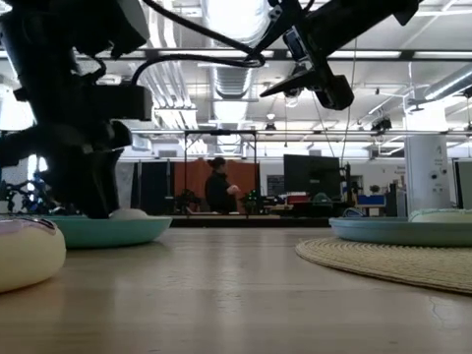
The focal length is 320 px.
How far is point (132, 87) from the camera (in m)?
0.290
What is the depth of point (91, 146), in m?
0.290
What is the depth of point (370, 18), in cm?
38.7
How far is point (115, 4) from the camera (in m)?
0.263
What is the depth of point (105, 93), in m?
0.289
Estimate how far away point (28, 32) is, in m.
0.279
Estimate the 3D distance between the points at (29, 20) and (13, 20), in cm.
1.4
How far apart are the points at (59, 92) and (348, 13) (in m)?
0.330
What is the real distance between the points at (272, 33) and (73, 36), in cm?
22.0
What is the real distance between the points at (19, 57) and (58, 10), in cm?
5.5
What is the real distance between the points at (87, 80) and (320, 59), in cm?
27.6
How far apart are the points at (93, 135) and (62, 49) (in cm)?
8.1
